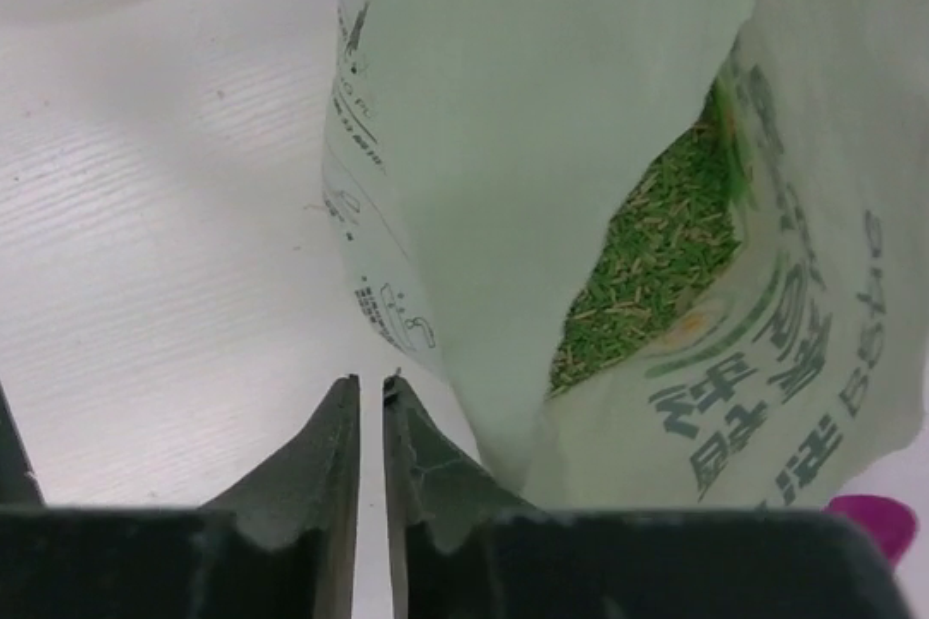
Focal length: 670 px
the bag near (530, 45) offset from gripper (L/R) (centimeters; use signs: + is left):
-2.4
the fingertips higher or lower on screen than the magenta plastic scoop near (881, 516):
higher
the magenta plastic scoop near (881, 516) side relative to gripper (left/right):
right
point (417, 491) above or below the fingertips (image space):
below
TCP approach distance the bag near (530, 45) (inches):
0.5
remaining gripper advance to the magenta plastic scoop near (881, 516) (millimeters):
38
